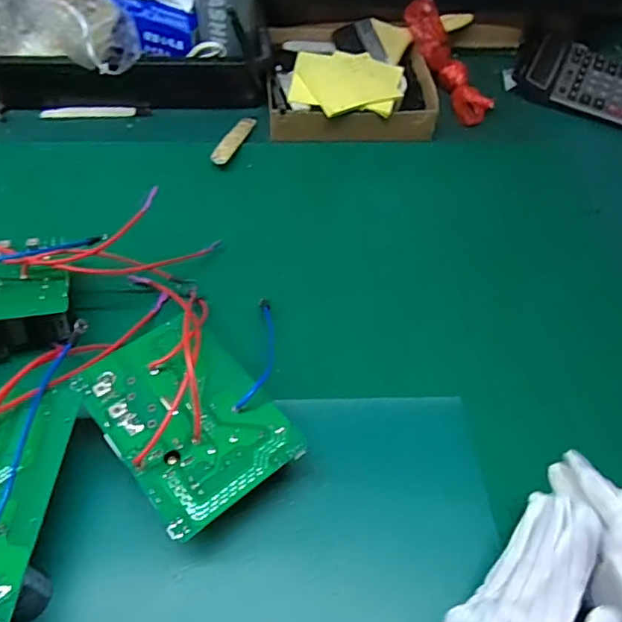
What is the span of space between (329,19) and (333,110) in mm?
227

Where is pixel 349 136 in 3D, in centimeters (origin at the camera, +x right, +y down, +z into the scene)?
(5.0, -22.7, 72.5)

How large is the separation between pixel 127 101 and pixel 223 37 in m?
0.165

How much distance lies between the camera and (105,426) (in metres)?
0.404

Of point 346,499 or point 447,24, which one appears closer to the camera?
point 346,499

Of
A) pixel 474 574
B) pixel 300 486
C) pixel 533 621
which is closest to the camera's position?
pixel 533 621

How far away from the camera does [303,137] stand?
724 mm

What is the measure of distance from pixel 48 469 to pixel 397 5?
76.5cm

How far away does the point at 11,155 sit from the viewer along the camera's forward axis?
2.256 feet

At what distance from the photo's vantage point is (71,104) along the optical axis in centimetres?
75.0

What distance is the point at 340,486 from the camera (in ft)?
1.414

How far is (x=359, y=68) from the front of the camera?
746 millimetres

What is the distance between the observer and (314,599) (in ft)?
1.270

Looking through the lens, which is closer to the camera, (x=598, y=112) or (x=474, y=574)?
(x=474, y=574)

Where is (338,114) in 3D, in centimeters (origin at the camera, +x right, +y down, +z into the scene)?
(3.5, -24.6, 69.5)

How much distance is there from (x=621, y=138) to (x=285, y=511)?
690mm

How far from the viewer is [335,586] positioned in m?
0.393

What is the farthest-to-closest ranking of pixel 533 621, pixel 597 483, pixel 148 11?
pixel 148 11, pixel 597 483, pixel 533 621

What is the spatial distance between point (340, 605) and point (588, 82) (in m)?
0.799

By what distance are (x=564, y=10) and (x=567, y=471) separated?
80.0cm

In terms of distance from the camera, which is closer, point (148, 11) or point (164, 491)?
point (164, 491)

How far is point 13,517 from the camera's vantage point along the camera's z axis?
1.178 feet

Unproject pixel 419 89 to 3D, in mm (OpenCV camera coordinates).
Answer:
(154, -313, 788)
